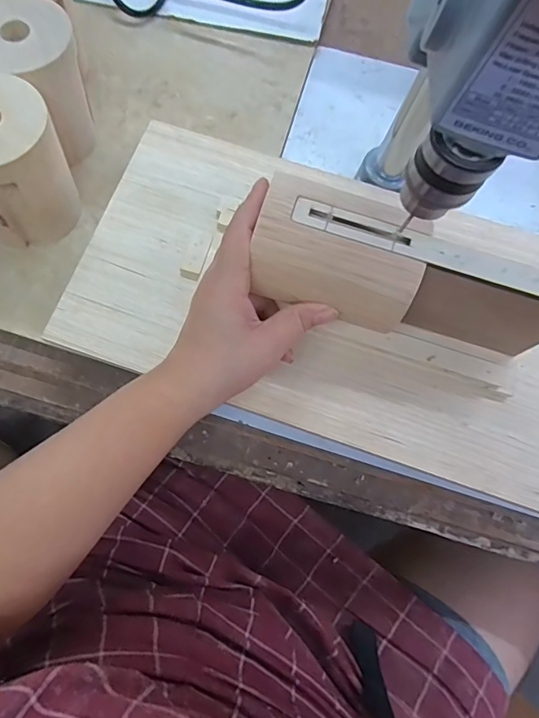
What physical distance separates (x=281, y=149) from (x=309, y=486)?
299mm

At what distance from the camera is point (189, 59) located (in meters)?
0.435

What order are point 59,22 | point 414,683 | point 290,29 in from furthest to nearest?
point 290,29 → point 414,683 → point 59,22

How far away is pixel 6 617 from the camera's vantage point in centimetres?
23.9

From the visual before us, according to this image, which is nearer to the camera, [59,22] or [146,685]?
[146,685]

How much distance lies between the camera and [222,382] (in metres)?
0.271

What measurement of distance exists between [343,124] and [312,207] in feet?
0.751

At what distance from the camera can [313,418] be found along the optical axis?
328 millimetres

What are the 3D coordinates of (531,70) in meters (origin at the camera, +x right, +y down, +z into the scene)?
(0.080, -0.091, 0.152)

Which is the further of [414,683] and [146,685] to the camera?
[414,683]

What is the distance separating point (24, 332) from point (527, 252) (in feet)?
1.304

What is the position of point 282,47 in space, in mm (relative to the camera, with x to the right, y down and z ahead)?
(9, -320, 459)

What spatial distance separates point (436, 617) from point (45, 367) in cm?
39.7

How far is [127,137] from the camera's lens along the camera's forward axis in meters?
0.395

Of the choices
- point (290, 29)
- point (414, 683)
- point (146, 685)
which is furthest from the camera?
point (290, 29)

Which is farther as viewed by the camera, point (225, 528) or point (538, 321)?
point (225, 528)

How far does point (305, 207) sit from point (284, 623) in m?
0.311

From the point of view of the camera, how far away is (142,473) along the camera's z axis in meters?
0.278

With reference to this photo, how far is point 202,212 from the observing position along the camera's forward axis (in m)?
0.355

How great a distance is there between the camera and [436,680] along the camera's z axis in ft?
1.362

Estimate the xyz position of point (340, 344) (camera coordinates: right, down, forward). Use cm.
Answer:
(4.6, -1.2, 33.5)

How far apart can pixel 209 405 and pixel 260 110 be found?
0.307 metres

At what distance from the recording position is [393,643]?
426 mm
